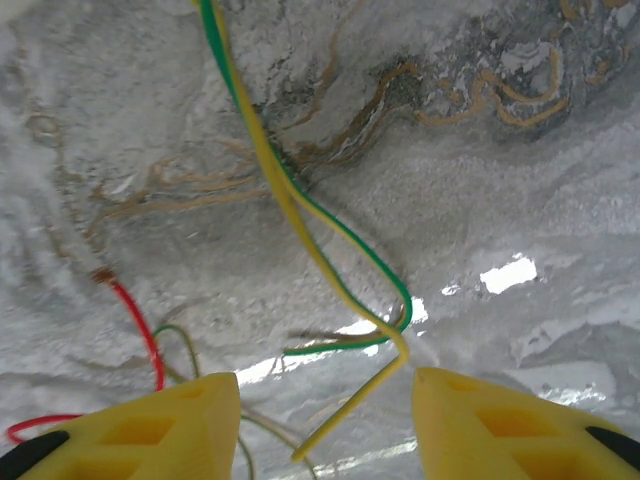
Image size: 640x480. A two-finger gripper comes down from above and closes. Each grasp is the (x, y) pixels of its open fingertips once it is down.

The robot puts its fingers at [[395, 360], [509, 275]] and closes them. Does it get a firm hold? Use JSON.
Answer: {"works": false, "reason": "misses"}

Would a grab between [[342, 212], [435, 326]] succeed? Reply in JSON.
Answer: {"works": false, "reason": "slips"}

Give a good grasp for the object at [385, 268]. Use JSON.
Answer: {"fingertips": [[348, 284], [410, 231]]}

